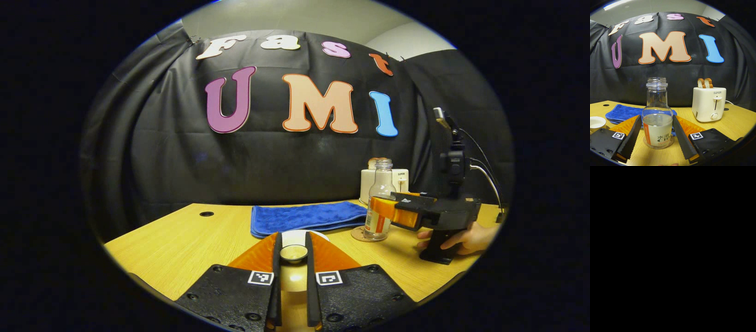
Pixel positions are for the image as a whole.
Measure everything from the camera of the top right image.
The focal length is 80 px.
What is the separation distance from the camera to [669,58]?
1.558 feet

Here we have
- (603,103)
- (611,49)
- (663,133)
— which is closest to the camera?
(663,133)

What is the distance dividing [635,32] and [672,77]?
2.059ft

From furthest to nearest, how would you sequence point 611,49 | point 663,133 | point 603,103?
point 611,49
point 603,103
point 663,133

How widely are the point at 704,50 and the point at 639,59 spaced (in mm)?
495

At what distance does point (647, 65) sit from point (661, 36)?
0.990ft

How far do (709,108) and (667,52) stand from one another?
45.1cm

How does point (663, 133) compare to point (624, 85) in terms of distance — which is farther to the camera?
point (624, 85)

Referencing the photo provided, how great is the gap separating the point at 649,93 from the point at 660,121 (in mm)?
61

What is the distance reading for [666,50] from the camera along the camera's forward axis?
0.470 m

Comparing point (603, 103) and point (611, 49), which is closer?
point (603, 103)

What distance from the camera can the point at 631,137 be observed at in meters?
0.058

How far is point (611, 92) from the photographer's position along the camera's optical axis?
1.650 feet

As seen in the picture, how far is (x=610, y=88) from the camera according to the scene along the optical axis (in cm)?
49.9

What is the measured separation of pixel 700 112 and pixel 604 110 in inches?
22.50

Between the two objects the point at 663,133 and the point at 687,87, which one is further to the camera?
the point at 687,87

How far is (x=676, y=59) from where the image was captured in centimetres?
47.7

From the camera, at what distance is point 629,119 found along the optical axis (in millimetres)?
103

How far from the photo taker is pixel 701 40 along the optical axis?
1.577 feet

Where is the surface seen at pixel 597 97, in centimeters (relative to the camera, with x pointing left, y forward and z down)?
(86.0, 48.8, 19.4)

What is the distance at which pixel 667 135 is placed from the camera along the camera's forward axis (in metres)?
0.117

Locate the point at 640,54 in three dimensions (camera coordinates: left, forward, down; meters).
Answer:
(0.233, 0.477, -0.248)

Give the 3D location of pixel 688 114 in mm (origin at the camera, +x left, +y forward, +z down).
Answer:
(-102, 390, 210)
